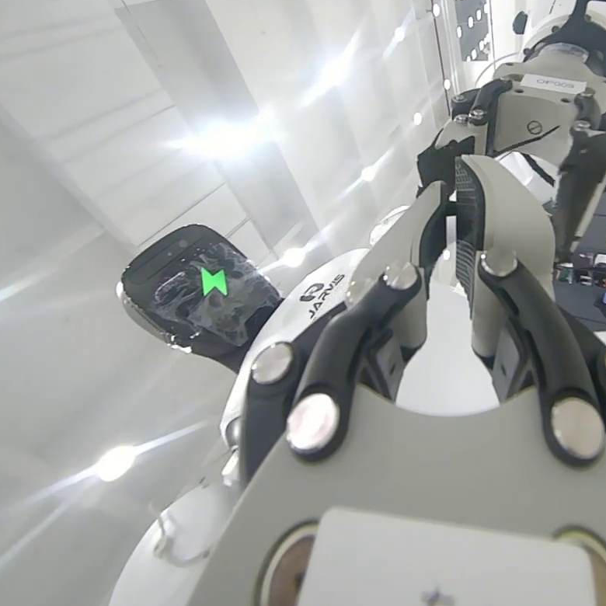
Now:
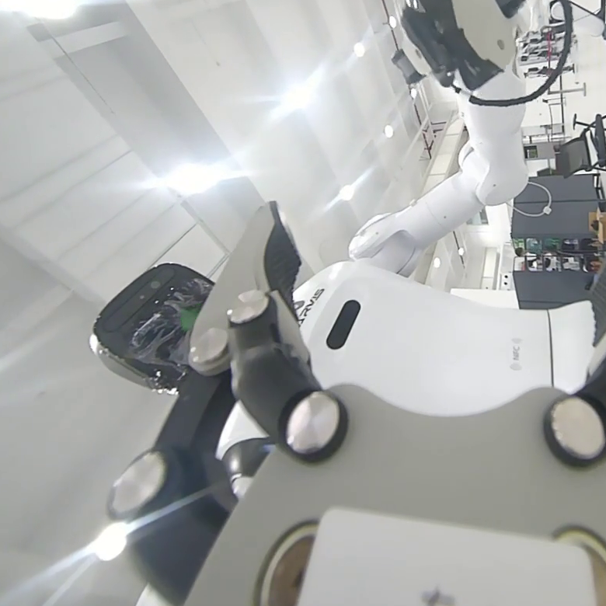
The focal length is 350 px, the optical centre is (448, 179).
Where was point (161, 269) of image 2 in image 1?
[191, 230]
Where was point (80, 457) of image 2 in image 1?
[92, 385]
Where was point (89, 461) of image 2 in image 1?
[100, 391]
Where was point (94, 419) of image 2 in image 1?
[109, 353]
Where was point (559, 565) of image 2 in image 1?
on the gripper
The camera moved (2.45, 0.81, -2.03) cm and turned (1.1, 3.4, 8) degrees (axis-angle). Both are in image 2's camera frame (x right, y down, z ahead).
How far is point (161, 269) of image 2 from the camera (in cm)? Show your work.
Same point in image 1: (191, 230)
Lens distortion: small
Without the rotation = (191, 230) rotated by (-1.1, -3.4, -8) degrees = (167, 278)
Parallax in y = 278 - 269 = 9 px, too small to triangulate
Depth by eye: about 55.7 cm
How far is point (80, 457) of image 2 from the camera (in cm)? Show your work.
Same point in image 1: (92, 385)
Lens distortion: too large to triangulate
Depth by eye: about 328.4 cm
